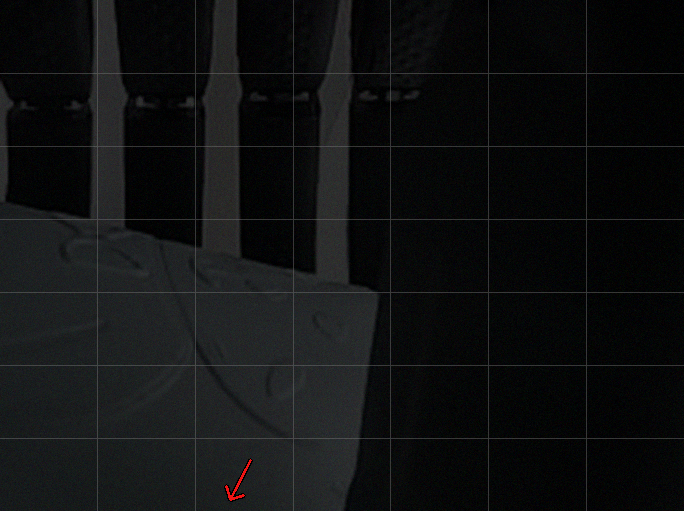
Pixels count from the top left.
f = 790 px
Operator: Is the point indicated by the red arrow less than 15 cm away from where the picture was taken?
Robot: yes
